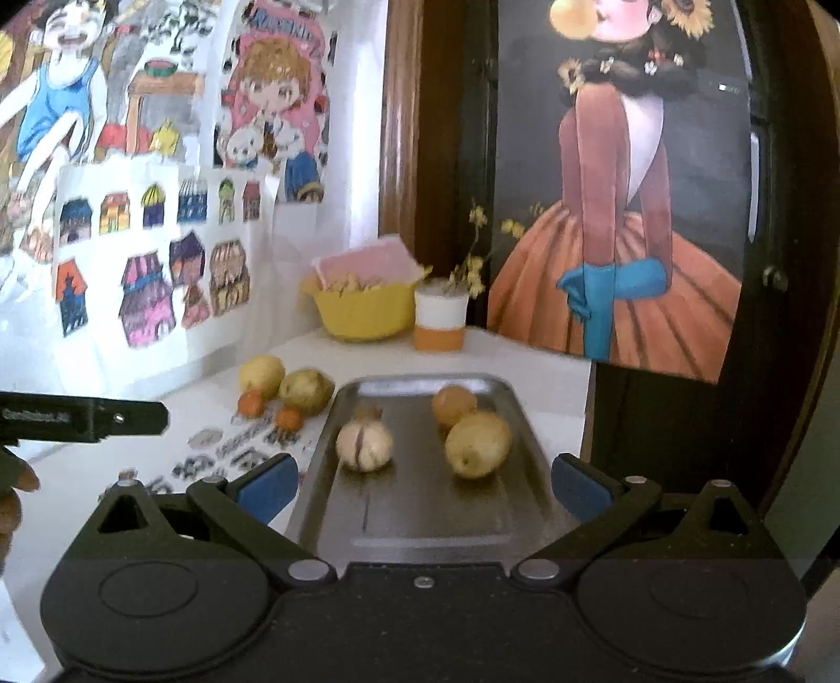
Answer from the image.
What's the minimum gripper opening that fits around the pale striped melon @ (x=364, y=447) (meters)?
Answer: 0.049 meters
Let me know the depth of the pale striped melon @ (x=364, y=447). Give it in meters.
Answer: 0.320 meters
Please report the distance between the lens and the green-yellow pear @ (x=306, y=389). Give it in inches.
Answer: 15.4 inches
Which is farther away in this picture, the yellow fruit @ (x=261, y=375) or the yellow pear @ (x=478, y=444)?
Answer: the yellow fruit
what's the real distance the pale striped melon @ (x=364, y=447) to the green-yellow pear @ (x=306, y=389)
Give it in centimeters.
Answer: 11.0 centimeters
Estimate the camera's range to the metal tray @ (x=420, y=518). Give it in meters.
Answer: 0.281 meters
